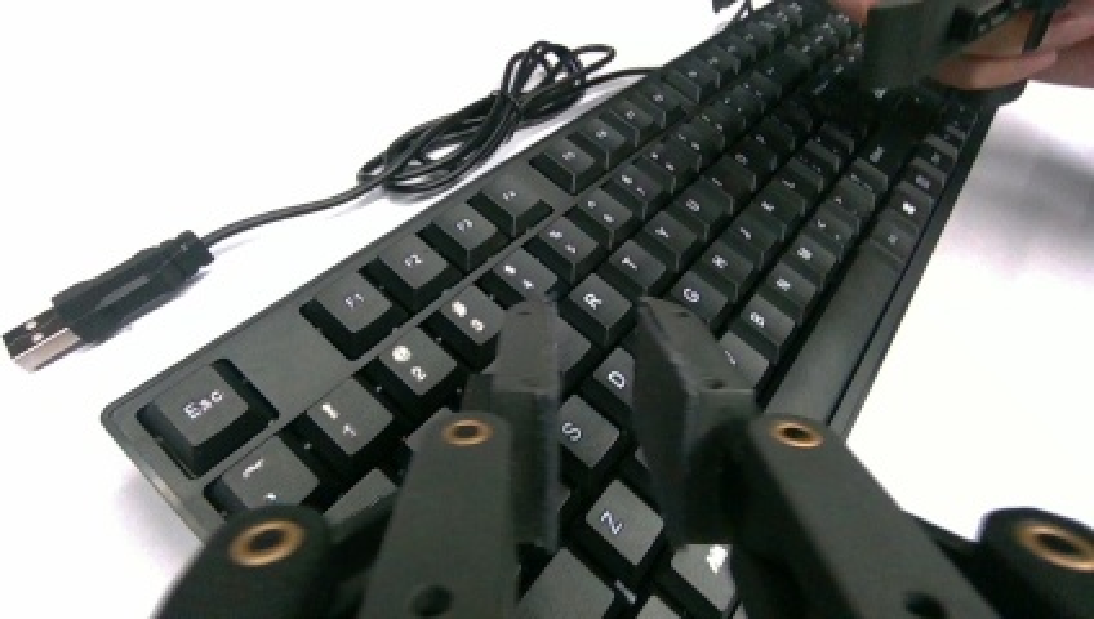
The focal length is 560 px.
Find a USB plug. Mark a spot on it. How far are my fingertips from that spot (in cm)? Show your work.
Where the fingertips would meet: at (594, 346), depth ~ 11.4 cm
USB plug: at (107, 300), depth ~ 13.3 cm
Ahead = object depth - fingertip depth = 13.3 - 11.4 = 1.9 cm
Right of the fingertips ~ -11.5 cm
Down from the fingertips ~ -1.0 cm
Straight-line distance = sqrt(ahead**2 + right**2 + down**2) = sqrt(1.9**2 + (-11.5)**2 + (-1.0)**2) = 11.7 cm
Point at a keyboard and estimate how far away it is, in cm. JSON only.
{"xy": [741, 194], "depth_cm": 19.4}
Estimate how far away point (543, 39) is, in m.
0.239
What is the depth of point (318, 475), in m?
0.110
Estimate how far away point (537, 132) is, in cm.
22.2
